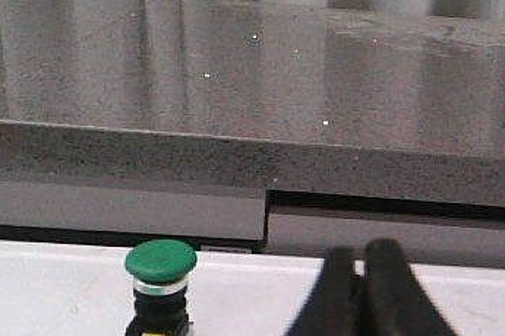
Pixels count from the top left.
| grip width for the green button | 0.036 m. |
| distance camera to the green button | 0.396 m. |
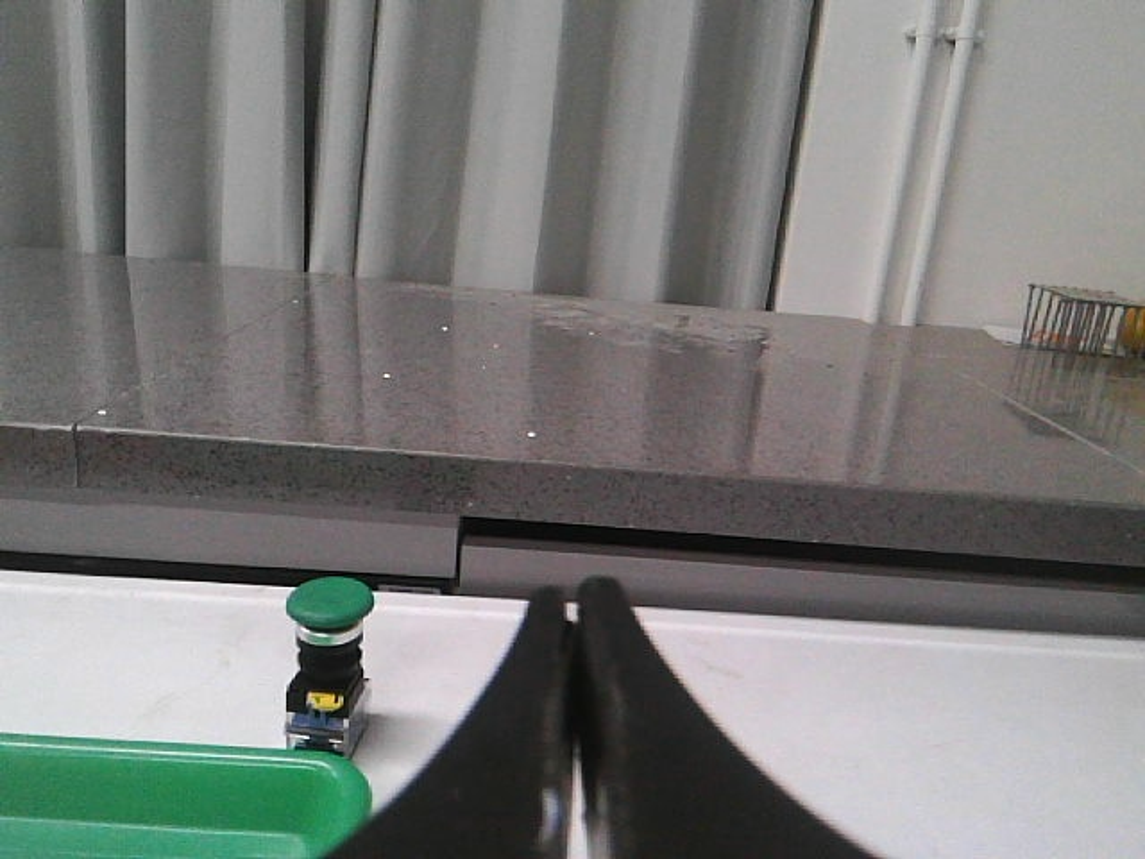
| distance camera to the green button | 0.395 m. |
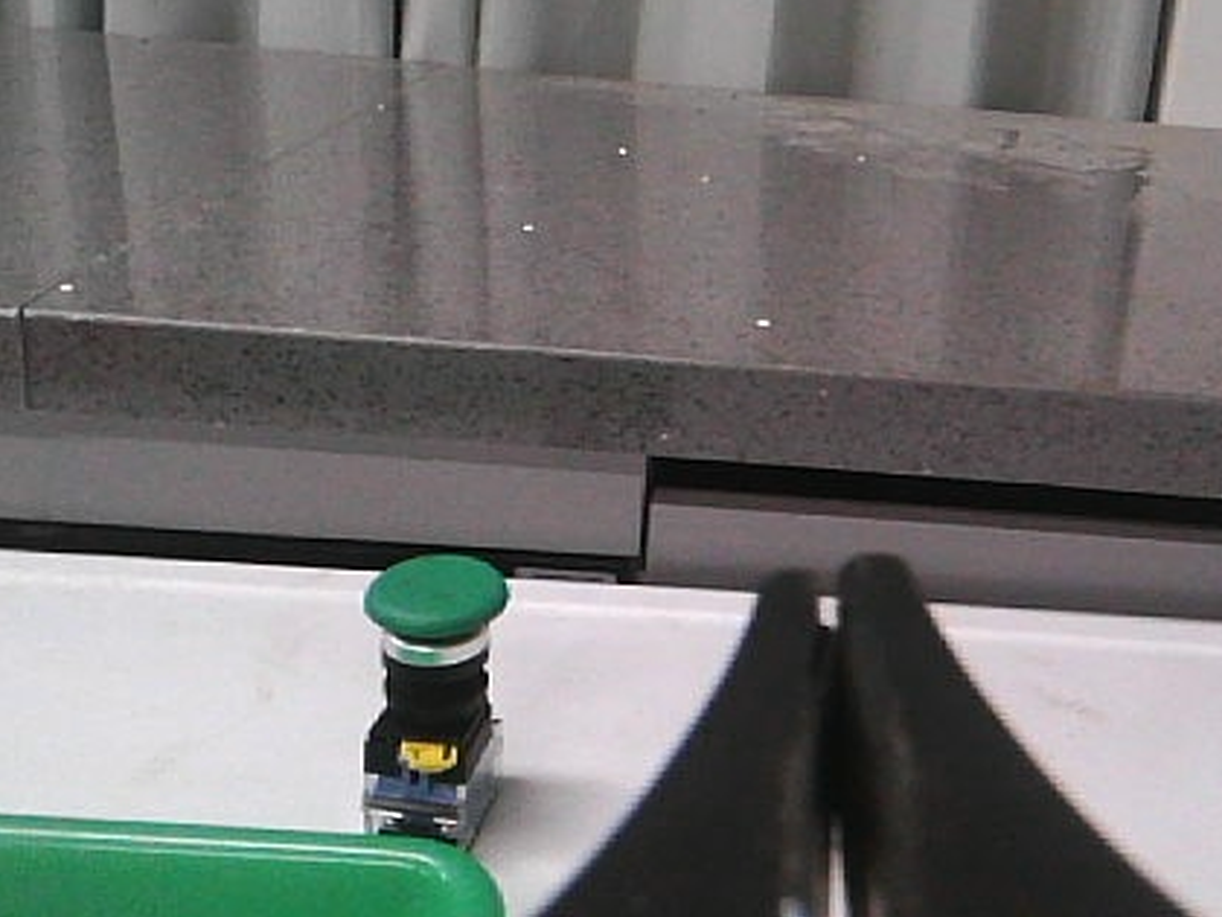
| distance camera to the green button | 0.396 m. |
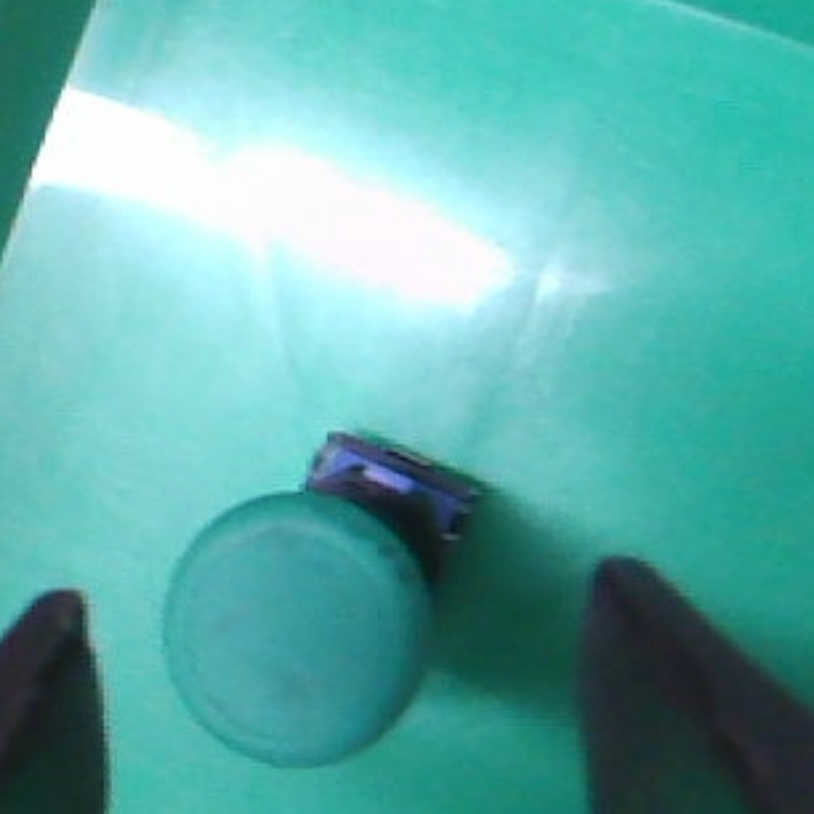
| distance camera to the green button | 0.182 m. |
